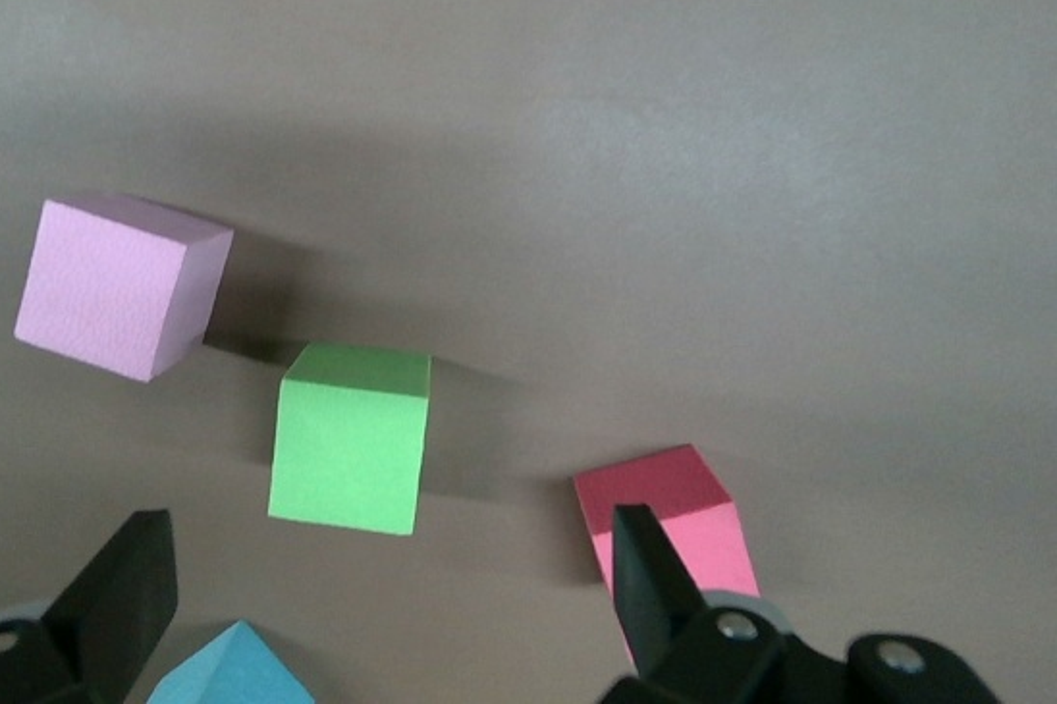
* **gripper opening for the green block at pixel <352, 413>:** 2.4 inches
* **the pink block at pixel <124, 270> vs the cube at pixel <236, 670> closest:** the pink block
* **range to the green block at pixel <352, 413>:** 11.9 inches
